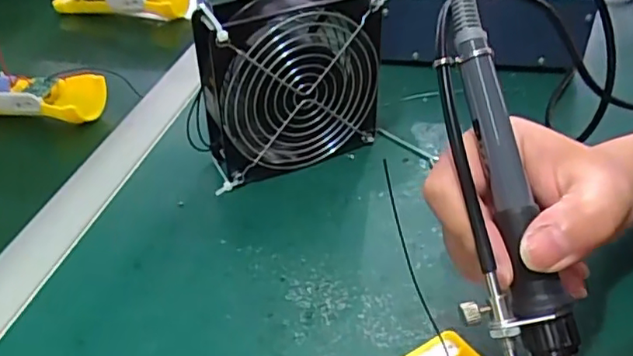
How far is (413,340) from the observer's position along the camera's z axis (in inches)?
12.28

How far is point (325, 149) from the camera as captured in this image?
0.424 meters

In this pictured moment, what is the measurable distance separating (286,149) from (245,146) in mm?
33

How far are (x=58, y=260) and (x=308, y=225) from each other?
16.1 centimetres

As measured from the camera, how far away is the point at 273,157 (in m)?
0.405

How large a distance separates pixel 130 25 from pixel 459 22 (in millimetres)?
536

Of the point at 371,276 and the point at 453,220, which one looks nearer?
the point at 453,220

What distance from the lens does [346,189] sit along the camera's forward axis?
1.340 feet

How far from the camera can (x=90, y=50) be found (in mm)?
680

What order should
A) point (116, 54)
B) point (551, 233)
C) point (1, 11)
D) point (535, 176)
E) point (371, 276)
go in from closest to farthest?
1. point (551, 233)
2. point (535, 176)
3. point (371, 276)
4. point (116, 54)
5. point (1, 11)

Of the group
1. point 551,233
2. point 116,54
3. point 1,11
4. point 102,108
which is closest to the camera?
point 551,233

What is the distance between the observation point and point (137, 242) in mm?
369

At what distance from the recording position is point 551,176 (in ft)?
0.768

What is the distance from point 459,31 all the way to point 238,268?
0.199 m

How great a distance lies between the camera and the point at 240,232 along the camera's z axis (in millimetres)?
375

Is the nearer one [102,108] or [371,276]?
[371,276]

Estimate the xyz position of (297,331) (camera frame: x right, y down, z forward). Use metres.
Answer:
(-0.011, 0.084, 0.317)

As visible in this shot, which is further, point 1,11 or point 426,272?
point 1,11

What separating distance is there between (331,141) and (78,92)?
23.2cm

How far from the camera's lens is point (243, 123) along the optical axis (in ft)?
1.240

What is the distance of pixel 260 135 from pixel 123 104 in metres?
0.181

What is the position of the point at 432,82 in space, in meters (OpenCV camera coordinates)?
(0.100, -0.083, 0.500)

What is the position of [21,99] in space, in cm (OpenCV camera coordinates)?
(-24.6, -6.5, 46.7)
